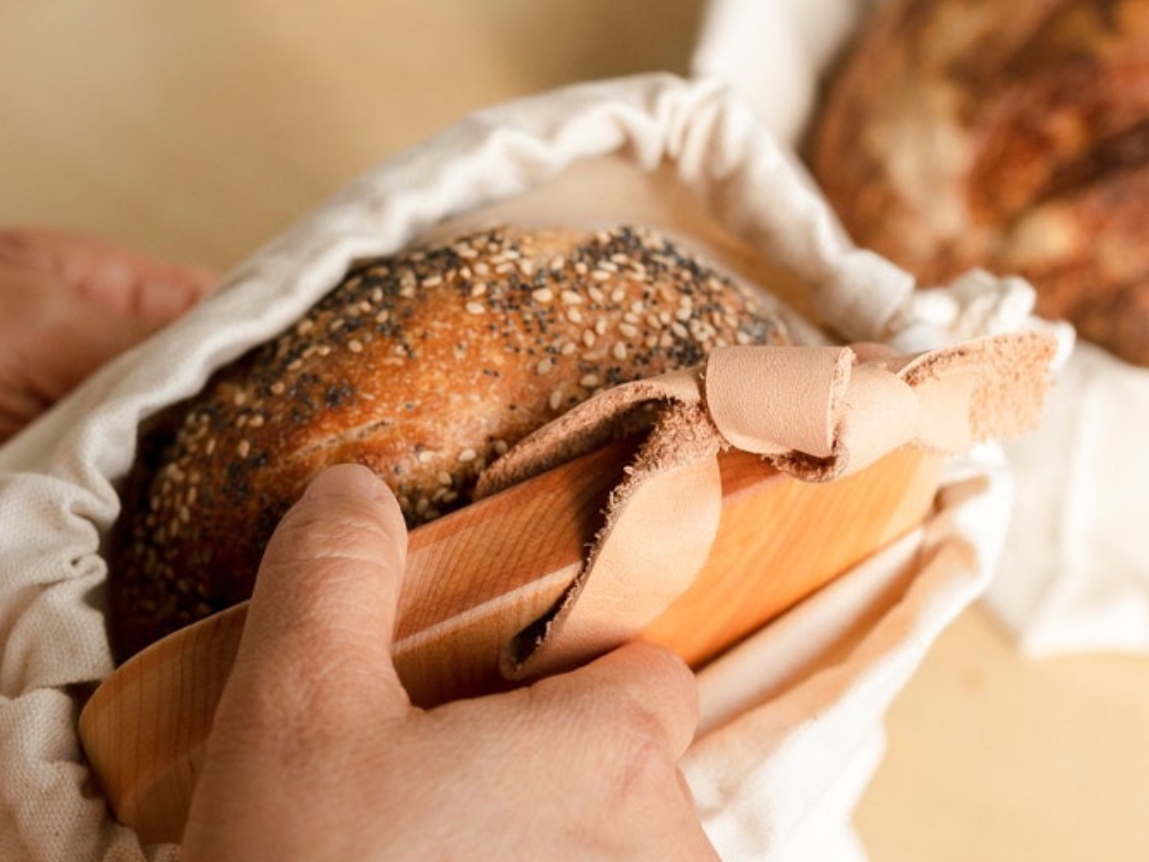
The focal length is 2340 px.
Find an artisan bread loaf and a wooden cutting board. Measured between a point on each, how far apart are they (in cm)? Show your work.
Artisan bread loaf: at (404, 392), depth ≈ 54.0 cm
Wooden cutting board: at (504, 596), depth ≈ 49.1 cm
Difference across the image ≈ 5.1 cm
Depth difference = 54.0 - 49.1 = 4.9 cm
Straight-line distance = √(difference across the image² + depth difference²) = √(5.1² + 4.9²) = 7.1 cm
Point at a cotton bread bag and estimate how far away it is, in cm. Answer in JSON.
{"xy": [42, 624], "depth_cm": 52.0}
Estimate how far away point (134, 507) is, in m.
0.571
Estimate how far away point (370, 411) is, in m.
0.539
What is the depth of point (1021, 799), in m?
0.690
